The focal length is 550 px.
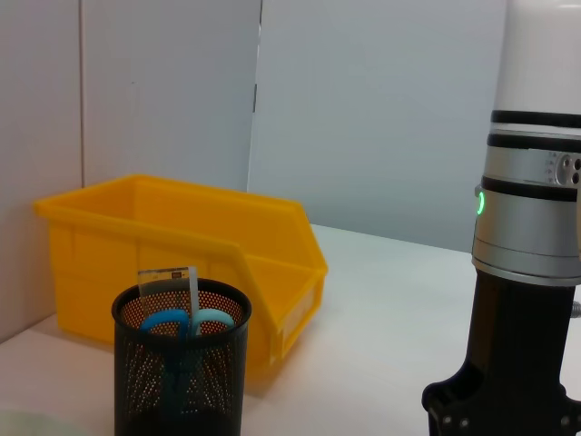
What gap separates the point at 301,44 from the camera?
2.755ft

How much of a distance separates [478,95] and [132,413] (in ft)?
2.249

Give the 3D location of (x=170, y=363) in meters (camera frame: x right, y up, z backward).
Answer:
(-0.063, -0.079, -0.306)

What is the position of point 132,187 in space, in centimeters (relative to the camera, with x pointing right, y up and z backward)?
(-15.4, 3.3, -56.6)

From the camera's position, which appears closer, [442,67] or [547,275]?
[547,275]

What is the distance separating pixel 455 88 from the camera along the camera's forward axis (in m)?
0.814

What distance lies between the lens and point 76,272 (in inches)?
18.25

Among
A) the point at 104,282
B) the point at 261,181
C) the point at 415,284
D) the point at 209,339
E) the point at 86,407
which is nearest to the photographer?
the point at 209,339

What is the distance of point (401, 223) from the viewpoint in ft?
2.918

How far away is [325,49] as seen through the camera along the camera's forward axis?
83.4 centimetres

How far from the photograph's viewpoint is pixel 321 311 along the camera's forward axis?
0.579 metres

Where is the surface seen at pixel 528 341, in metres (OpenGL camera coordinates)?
(0.107, -0.053, -0.245)

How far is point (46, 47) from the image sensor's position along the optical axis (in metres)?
0.457

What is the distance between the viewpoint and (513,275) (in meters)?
0.239

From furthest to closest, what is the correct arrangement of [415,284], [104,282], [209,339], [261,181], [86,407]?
[261,181], [415,284], [104,282], [86,407], [209,339]

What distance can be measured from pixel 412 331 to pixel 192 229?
0.794 feet

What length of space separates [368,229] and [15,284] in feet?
1.845

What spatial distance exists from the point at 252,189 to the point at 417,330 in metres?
0.444

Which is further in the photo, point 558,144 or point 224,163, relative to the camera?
point 224,163

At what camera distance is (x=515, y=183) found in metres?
0.237

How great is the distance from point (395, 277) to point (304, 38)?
1.282ft

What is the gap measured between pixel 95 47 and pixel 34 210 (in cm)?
16.3
